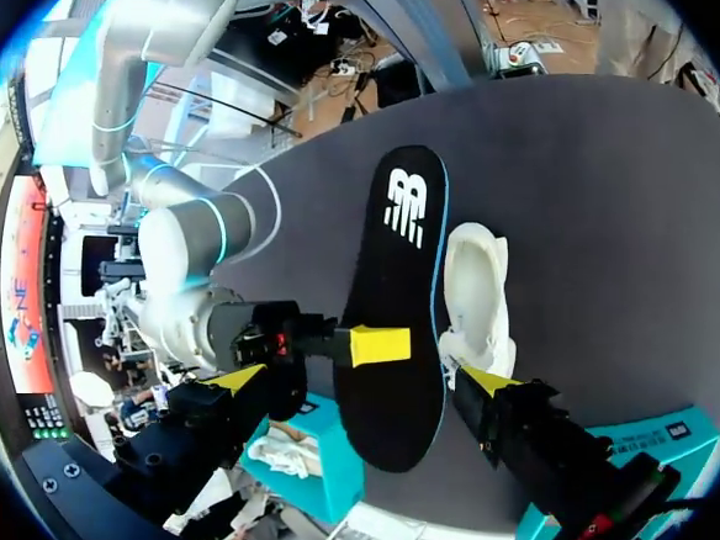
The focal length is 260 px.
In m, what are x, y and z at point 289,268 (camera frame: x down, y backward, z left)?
(-0.005, -0.632, 0.176)

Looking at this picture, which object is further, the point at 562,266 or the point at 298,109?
the point at 298,109

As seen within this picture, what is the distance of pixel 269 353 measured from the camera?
0.597 ft

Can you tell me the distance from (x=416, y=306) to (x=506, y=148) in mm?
363

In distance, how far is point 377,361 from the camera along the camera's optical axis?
0.180 metres

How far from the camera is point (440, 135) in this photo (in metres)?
0.421

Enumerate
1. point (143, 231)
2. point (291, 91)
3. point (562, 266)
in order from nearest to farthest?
point (143, 231)
point (562, 266)
point (291, 91)

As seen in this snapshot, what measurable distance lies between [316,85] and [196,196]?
1.935 metres

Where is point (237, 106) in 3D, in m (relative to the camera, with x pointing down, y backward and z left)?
(-1.204, -1.494, 0.911)

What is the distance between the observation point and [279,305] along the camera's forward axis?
0.219m

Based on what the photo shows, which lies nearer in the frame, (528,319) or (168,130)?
(528,319)

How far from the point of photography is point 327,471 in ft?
1.290

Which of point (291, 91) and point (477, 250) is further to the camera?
point (291, 91)

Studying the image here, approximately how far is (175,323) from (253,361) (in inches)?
5.47

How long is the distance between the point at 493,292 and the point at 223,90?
2.208 metres

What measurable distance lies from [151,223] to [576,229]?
576mm

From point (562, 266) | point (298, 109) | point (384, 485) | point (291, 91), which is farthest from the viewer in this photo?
point (298, 109)

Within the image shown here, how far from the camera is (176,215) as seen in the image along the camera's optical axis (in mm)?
242

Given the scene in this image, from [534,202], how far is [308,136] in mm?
1755

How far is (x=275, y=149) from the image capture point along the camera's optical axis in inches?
75.52

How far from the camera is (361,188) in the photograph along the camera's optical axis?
516mm

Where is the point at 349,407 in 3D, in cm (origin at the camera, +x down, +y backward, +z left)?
(11.0, -18.8, 0.9)

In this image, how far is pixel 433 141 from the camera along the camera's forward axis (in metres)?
0.430
